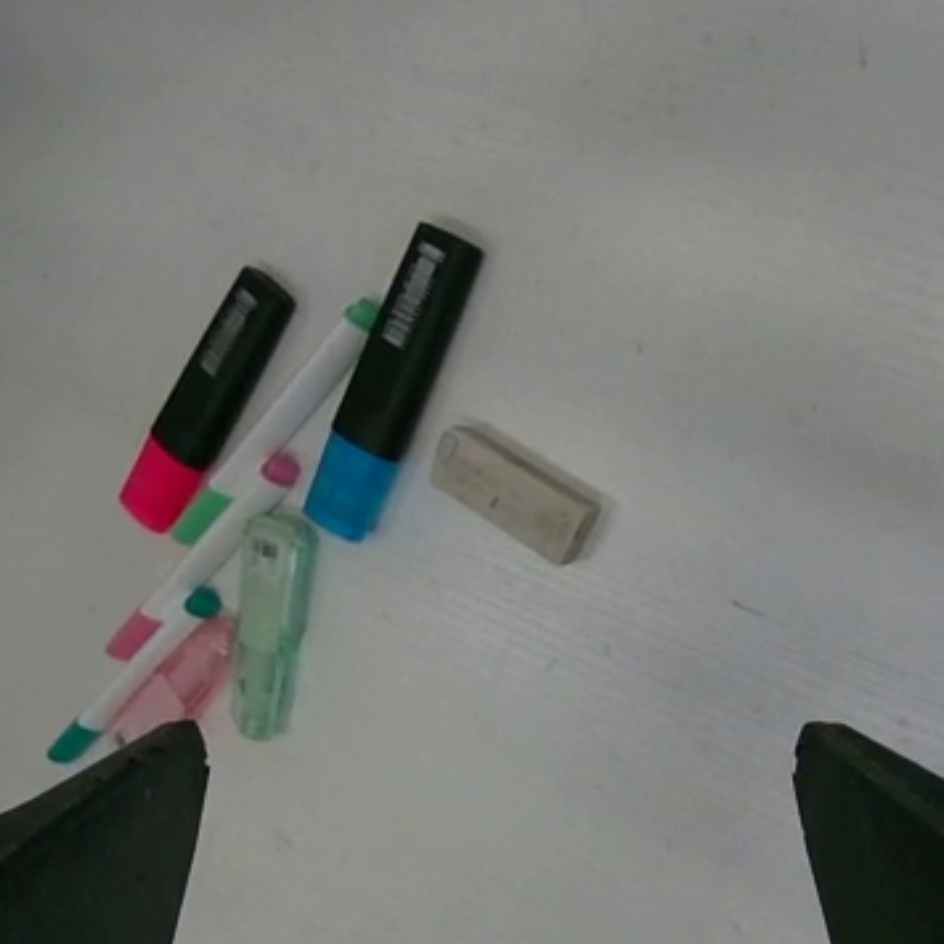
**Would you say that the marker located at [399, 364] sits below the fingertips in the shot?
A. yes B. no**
B

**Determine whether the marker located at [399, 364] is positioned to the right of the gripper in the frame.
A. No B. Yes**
A

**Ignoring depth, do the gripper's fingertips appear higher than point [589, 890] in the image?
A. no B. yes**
B

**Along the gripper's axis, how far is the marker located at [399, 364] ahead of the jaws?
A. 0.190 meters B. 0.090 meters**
A

